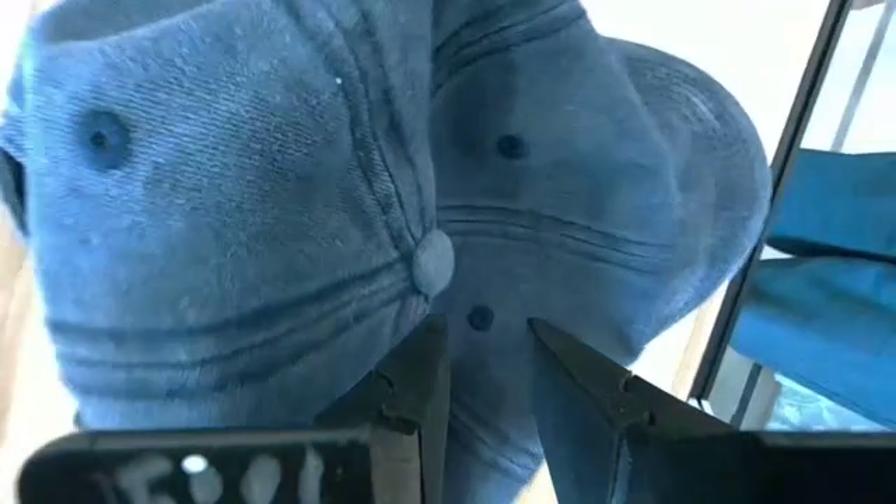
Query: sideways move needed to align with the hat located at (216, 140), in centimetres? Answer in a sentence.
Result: The side offset from the fingertips to the hat located at (216, 140) works out to 5.2 centimetres to the left.
